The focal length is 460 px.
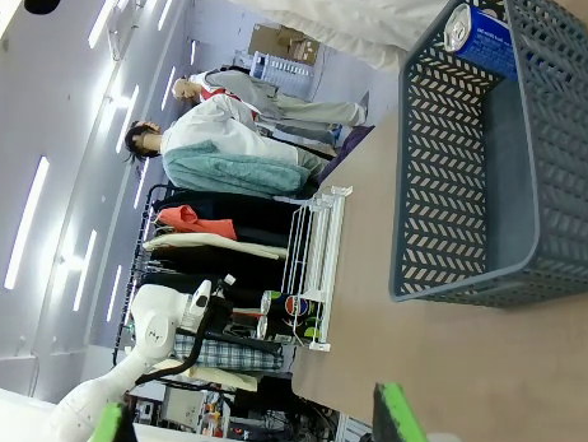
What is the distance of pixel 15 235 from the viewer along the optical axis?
2.477m

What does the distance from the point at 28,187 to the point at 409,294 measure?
2.776 m

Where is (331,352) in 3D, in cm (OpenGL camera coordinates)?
(8.6, -29.2, -100.0)

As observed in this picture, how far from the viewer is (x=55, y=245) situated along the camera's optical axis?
3.083 meters

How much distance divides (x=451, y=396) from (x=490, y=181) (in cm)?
26.9

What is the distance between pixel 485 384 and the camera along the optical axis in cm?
46.9

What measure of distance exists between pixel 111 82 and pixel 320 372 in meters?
3.398

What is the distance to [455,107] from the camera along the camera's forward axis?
554mm

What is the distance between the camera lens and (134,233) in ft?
16.670

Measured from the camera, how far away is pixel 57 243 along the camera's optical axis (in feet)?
10.281

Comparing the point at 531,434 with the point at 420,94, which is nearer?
the point at 531,434

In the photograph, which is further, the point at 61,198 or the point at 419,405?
the point at 61,198

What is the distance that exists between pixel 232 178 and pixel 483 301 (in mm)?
1573

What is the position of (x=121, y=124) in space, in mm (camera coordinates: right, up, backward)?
(-1612, 927, -4074)

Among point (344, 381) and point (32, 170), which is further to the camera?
point (32, 170)

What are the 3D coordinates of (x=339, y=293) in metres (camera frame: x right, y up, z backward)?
(0.107, -0.169, -1.069)

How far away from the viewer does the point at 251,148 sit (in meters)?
1.943

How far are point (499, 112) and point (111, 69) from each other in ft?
12.086

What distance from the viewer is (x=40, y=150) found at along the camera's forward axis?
8.600ft

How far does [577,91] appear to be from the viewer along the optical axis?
353 mm

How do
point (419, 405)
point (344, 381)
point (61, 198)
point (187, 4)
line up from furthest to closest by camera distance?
point (187, 4)
point (61, 198)
point (344, 381)
point (419, 405)

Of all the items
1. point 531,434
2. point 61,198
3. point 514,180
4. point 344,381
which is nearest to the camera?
point 531,434

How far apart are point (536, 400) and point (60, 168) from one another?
326.1cm
